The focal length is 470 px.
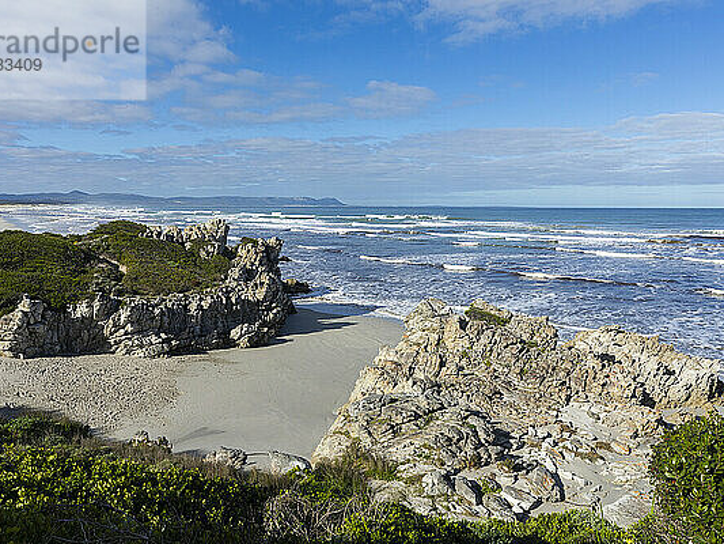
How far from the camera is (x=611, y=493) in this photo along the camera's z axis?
761cm

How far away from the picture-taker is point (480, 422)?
889 cm

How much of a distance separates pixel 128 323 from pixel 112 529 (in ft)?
43.8

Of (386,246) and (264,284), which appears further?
(386,246)

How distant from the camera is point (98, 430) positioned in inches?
429

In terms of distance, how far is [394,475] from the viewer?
25.5ft

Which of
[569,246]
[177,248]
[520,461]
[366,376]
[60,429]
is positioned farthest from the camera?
[569,246]

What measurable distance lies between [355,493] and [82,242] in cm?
2473

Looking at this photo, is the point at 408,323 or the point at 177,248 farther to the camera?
the point at 177,248

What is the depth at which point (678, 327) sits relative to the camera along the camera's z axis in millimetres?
20959

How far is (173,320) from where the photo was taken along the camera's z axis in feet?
55.4

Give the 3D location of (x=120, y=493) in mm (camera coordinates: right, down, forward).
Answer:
(-2762, 2521, 5283)

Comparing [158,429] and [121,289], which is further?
[121,289]

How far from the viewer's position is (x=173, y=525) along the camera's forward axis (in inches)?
191

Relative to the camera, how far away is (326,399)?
13.7m

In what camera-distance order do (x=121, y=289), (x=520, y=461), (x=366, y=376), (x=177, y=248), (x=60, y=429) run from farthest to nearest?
1. (x=177, y=248)
2. (x=121, y=289)
3. (x=366, y=376)
4. (x=60, y=429)
5. (x=520, y=461)

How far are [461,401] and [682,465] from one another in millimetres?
4759

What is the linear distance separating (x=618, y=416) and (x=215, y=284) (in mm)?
15689

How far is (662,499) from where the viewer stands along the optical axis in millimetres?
5902

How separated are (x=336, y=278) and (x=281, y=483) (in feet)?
89.0

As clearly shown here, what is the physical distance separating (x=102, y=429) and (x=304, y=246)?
139 feet

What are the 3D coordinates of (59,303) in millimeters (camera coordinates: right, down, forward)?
(-10288, 1088, 15655)

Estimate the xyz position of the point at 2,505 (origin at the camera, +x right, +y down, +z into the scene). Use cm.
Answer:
(-360, 233, 460)
